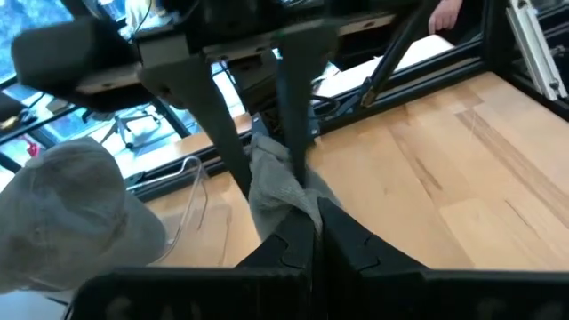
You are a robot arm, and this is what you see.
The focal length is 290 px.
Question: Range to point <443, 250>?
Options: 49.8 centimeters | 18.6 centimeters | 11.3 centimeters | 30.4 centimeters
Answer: 30.4 centimeters

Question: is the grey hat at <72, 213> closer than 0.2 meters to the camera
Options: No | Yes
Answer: No

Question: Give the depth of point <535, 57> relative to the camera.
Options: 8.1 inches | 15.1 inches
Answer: 15.1 inches

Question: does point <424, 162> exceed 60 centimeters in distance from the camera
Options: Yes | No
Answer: No

